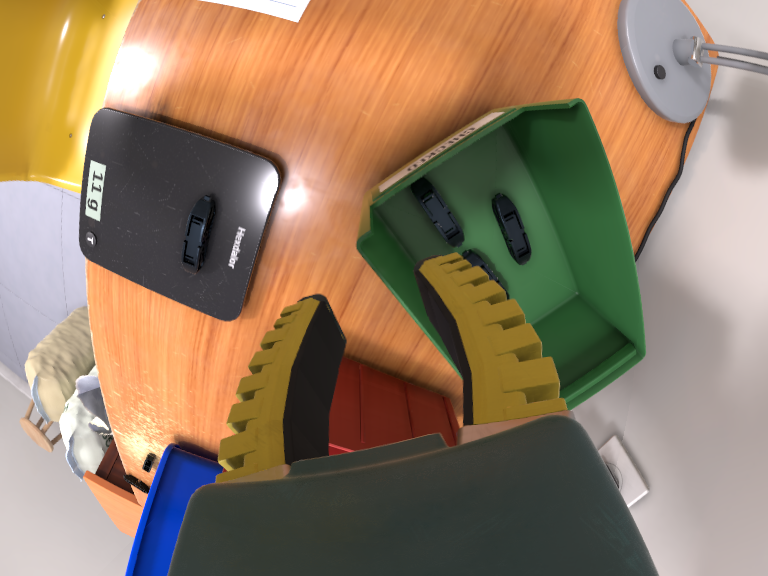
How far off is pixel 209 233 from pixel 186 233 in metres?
0.02

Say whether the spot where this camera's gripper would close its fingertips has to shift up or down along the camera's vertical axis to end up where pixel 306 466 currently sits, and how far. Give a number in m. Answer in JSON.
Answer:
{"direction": "down", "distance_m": 0.026}

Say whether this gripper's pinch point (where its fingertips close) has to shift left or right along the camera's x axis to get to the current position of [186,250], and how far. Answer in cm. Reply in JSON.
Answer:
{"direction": "left", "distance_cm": 17.1}

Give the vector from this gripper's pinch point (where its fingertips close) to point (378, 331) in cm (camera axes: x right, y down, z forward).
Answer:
(-0.3, 3.6, 20.1)

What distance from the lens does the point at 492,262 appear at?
0.31 meters

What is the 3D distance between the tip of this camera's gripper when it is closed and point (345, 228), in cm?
16.2

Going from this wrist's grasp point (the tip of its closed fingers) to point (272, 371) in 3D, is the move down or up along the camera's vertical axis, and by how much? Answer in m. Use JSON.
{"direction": "down", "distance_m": 0.017}

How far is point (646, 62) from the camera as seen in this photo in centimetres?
19.4

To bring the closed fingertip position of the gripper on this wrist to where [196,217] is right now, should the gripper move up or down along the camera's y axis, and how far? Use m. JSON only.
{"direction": "up", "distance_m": 0.070}

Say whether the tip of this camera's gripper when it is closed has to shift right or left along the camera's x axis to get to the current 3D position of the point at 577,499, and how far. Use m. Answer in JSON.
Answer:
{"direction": "right", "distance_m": 0.028}

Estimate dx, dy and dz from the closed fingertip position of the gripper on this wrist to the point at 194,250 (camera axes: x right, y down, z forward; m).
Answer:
(-0.163, -0.042, 0.109)

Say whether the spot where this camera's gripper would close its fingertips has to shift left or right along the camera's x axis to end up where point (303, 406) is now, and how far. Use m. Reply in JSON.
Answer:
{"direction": "left", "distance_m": 0.022}

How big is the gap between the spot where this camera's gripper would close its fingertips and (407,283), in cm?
7.8

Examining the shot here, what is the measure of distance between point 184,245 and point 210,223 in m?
0.03

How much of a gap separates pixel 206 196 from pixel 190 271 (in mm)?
72

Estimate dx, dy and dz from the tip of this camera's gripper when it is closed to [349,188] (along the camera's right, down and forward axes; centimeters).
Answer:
(-2.7, -9.5, 13.0)

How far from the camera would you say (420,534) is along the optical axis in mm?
35

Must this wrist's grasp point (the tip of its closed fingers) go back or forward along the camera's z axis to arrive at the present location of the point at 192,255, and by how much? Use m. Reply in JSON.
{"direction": "forward", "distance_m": 0.111}

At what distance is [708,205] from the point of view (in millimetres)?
237

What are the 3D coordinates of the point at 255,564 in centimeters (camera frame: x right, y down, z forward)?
(-2.0, 4.2, 3.4)
